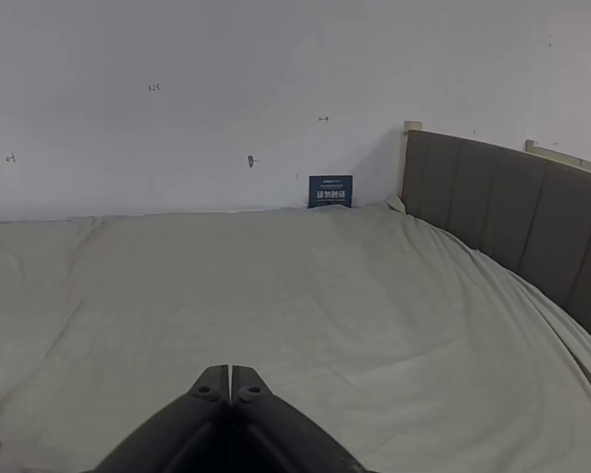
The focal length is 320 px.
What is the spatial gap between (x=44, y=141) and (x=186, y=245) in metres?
0.757

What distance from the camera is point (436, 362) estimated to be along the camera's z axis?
0.452m

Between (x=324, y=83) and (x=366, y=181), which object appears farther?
(x=366, y=181)

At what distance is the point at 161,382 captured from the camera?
391mm

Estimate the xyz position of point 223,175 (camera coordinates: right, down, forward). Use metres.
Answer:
(-0.256, -0.222, 1.124)

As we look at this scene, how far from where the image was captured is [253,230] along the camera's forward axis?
36.80 inches

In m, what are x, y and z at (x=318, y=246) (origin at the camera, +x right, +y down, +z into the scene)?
(0.060, 0.025, 0.844)

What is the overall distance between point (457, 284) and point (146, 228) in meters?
0.867

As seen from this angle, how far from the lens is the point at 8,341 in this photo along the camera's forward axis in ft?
1.244

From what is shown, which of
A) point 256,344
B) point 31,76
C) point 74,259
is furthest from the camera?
point 31,76

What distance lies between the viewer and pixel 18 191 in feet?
3.084

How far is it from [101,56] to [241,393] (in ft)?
4.003

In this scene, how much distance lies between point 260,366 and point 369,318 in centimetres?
22.0

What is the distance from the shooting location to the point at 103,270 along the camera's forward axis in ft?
2.126

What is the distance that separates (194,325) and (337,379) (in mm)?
256

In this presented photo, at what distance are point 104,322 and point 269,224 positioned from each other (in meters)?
0.600

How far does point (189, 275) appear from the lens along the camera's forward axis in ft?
2.191

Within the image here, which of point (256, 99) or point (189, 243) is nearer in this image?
point (189, 243)

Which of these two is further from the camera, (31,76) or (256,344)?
(31,76)

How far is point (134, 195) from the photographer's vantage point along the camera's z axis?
1069mm

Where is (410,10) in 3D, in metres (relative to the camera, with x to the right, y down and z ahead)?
(0.506, -0.887, 1.037)

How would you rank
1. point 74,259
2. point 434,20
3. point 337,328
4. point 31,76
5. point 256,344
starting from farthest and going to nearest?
1. point 434,20
2. point 31,76
3. point 74,259
4. point 337,328
5. point 256,344

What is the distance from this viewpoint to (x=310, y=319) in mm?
552
